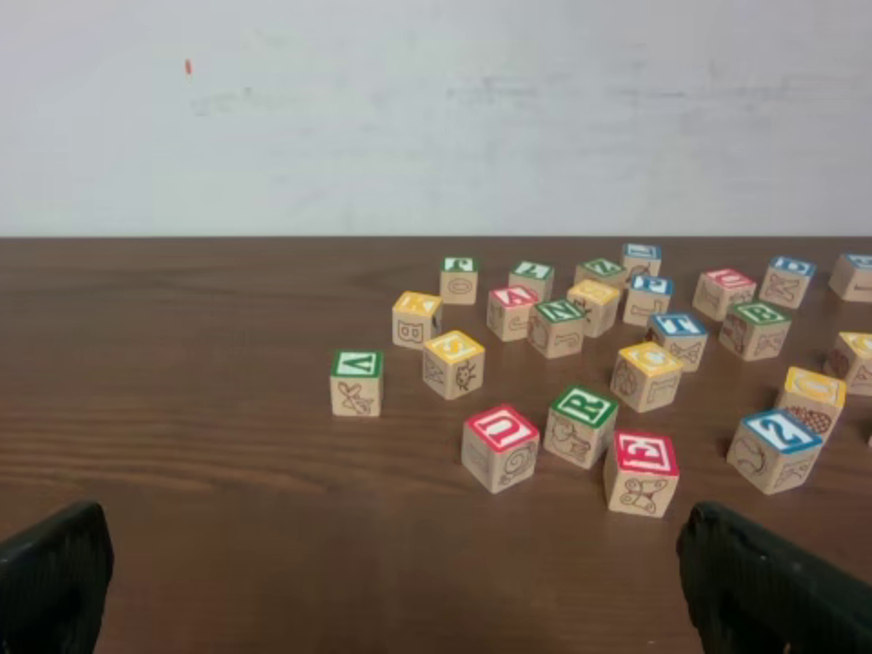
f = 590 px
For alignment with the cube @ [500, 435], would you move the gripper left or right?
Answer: I'm going with right.
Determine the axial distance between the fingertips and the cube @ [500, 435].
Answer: 185mm forward.
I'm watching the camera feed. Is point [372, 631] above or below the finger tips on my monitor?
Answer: Point [372, 631] appears below the finger tips in the frame.
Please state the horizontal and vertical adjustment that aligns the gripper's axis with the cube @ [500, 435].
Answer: It's 59mm right and 116mm down.
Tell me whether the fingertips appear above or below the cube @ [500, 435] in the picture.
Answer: The fingertips appear below the cube @ [500, 435] in the picture.
